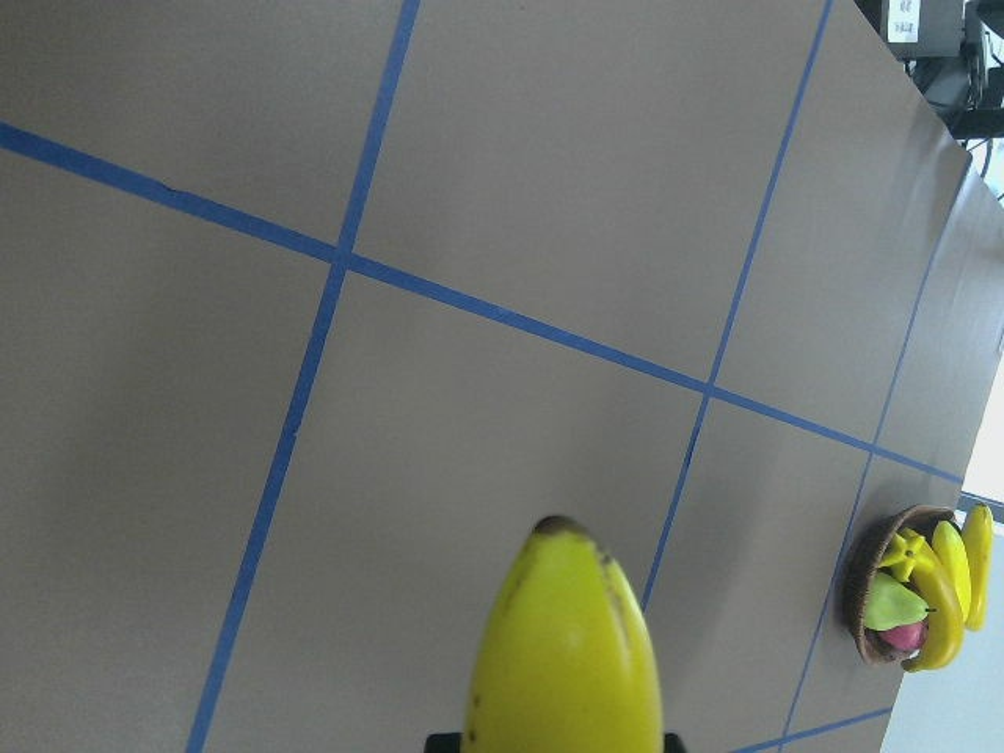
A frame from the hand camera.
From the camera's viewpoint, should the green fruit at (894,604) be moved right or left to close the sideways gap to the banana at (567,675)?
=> left
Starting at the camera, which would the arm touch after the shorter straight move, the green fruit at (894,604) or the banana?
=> the banana
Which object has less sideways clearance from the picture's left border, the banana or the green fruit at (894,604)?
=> the banana
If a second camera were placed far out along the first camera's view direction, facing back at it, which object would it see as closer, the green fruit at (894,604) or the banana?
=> the green fruit
